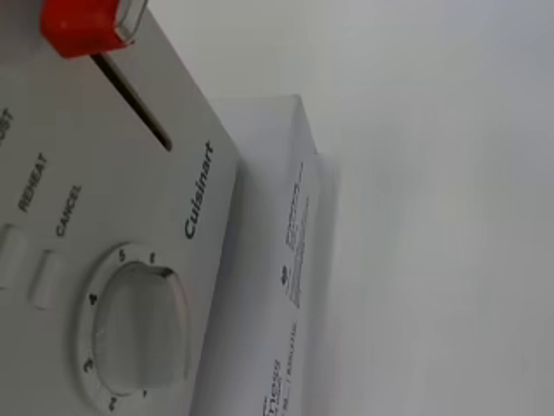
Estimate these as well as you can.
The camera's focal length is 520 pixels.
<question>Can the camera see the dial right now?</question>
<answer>Yes.</answer>
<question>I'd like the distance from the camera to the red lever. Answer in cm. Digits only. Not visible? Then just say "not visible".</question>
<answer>12.2</answer>
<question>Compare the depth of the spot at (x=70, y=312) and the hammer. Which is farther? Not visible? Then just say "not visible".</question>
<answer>not visible</answer>
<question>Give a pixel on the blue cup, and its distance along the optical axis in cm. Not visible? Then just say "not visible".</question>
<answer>not visible</answer>
